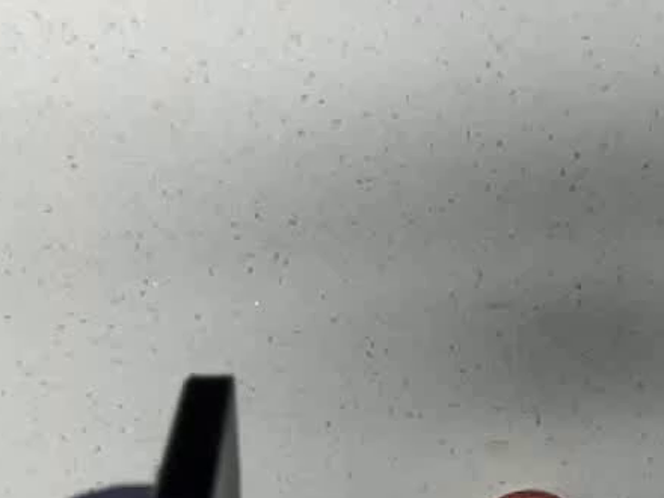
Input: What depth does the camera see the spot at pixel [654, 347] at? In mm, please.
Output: The depth is 512 mm.
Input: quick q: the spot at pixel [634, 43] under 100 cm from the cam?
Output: yes
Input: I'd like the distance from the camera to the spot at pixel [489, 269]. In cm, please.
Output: 50.0 cm from the camera.
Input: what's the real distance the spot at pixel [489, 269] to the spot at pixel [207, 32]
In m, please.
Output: roughly 0.163 m
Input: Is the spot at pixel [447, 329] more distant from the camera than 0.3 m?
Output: yes
